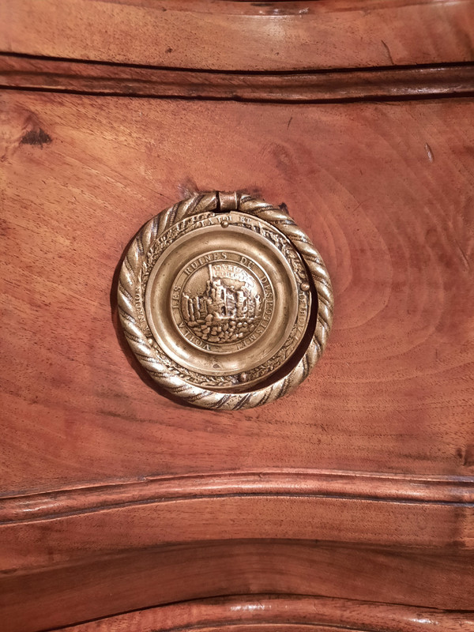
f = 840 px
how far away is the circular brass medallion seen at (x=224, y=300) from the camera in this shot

approximately 282 mm

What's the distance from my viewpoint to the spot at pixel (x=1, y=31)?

approximately 260 mm

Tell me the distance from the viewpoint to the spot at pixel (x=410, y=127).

approximately 283 mm

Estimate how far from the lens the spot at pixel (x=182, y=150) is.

approximately 283 mm

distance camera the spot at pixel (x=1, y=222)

approximately 275 mm

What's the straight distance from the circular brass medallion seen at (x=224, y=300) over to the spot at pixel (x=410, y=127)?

approximately 85 mm

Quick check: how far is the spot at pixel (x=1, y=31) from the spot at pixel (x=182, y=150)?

approximately 67 mm

